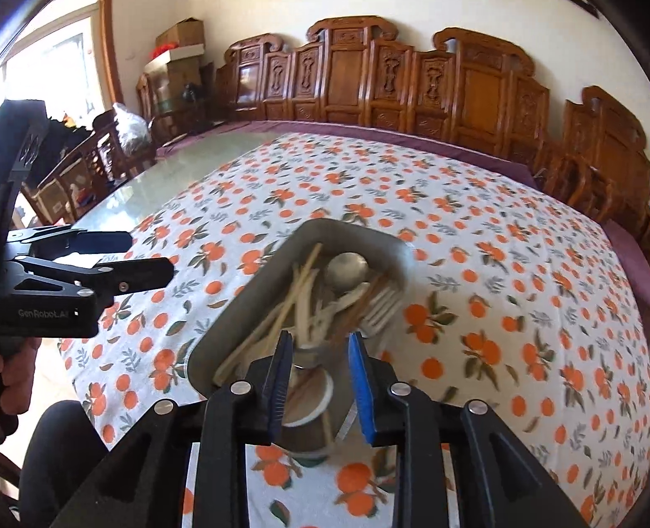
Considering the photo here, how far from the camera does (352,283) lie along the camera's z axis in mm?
262

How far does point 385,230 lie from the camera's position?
0.344 metres

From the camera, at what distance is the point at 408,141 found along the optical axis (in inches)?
39.31

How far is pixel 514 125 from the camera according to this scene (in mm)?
821

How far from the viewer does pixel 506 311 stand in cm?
23.6

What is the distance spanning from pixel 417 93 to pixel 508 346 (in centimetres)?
123.5

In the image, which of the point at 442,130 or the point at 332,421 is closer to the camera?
the point at 332,421

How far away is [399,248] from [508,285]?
0.164 meters

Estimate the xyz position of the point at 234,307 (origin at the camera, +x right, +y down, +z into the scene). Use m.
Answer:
(-0.074, 0.035, 0.197)

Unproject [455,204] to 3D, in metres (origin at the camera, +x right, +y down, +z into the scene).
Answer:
(0.225, -0.105, 0.396)

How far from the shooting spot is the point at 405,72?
3.159 feet

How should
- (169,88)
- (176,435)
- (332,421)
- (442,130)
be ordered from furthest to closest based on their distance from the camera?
(169,88) > (442,130) > (332,421) > (176,435)

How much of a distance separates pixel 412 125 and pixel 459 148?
26.4 cm

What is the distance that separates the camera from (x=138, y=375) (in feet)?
0.632

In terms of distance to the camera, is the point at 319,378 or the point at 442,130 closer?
the point at 319,378

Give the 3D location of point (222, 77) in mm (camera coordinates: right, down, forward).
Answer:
(-752, -1404, 1427)

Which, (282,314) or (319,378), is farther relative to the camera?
(282,314)

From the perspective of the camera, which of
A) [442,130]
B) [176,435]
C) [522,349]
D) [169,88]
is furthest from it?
[169,88]

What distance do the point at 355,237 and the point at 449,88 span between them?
1170 mm

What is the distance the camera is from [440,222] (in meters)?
0.356

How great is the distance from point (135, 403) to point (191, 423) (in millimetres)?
199

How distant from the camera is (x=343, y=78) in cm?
111.9

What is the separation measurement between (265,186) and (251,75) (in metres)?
1.476
